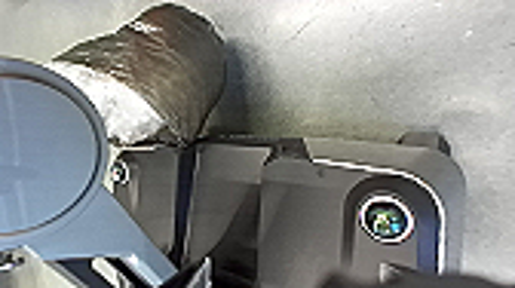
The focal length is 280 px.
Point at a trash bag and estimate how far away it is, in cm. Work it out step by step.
Position in the image: (148, 72)
Endpoints: (119, 32), (199, 129)
Size in pixels = √((199 - 119)² + (129 - 32)²) = 126 px
Physical size ≈ 23.5 cm
Distance = focal length × physical size / size in pixels = 280 × 23.5 / 126 = 52.2 cm
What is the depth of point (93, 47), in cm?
49.6
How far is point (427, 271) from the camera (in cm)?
29.2
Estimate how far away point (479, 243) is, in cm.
48.6
